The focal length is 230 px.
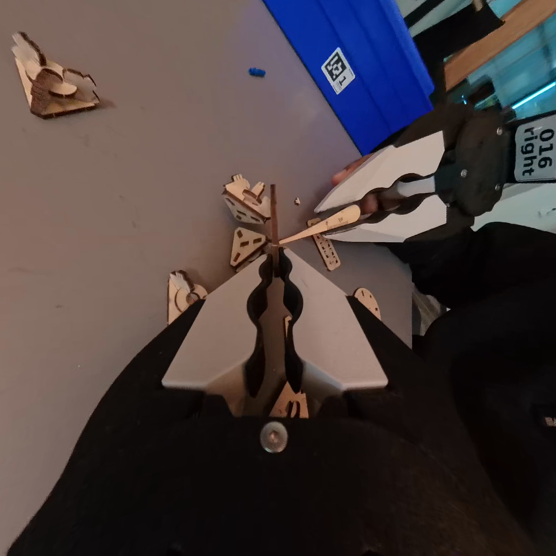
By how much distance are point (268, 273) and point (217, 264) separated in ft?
0.149

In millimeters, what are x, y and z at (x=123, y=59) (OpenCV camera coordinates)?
(-97, -137, 147)

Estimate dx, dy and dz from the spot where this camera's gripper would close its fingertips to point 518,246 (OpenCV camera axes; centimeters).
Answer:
(32.0, -2.8, 15.7)

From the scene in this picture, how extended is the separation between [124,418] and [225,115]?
0.219 m

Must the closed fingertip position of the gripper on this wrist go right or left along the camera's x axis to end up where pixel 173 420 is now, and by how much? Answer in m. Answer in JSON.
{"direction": "left", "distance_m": 0.025}

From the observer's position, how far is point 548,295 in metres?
0.256

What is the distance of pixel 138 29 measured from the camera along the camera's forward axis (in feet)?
0.527

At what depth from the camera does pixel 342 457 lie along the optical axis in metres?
0.047

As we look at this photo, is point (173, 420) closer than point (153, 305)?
Yes

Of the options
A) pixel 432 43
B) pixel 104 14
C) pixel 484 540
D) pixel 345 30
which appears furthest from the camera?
pixel 432 43

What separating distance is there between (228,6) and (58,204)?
28.9 cm

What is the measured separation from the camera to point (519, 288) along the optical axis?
28.2 cm

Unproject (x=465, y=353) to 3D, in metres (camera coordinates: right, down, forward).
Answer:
(0.218, 0.088, 0.271)

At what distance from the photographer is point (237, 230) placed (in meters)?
0.156

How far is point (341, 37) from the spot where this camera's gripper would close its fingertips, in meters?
0.325

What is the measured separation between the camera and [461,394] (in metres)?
0.249

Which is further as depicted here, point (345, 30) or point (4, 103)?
point (345, 30)

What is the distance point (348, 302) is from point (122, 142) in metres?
0.150

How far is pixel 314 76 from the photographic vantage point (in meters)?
0.332

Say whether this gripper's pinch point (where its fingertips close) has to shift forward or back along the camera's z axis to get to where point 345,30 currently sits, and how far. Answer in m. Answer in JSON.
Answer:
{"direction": "forward", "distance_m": 0.130}

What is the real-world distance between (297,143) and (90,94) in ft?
0.622

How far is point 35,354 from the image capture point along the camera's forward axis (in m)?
0.089

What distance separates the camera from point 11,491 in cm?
7.7

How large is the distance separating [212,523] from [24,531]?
0.035m

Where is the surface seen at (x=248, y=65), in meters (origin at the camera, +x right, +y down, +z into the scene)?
(-0.030, -0.217, 0.238)

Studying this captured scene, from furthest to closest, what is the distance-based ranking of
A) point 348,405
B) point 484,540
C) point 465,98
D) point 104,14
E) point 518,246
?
point 465,98 → point 518,246 → point 104,14 → point 348,405 → point 484,540

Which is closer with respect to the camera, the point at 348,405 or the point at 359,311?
the point at 348,405
